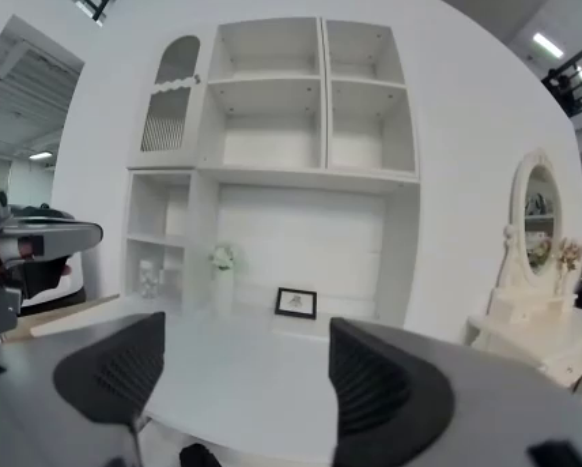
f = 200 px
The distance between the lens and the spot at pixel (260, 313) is 75.3cm.
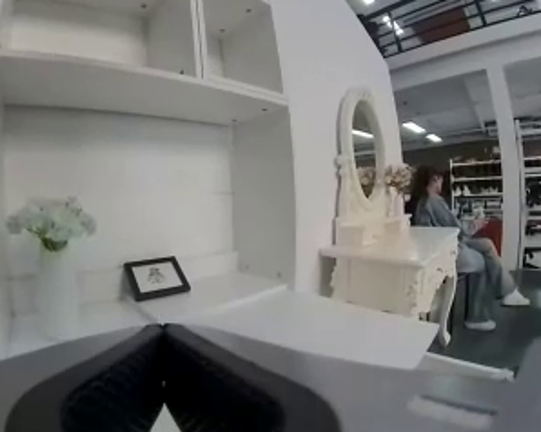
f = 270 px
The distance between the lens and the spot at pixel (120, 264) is 62.9cm.
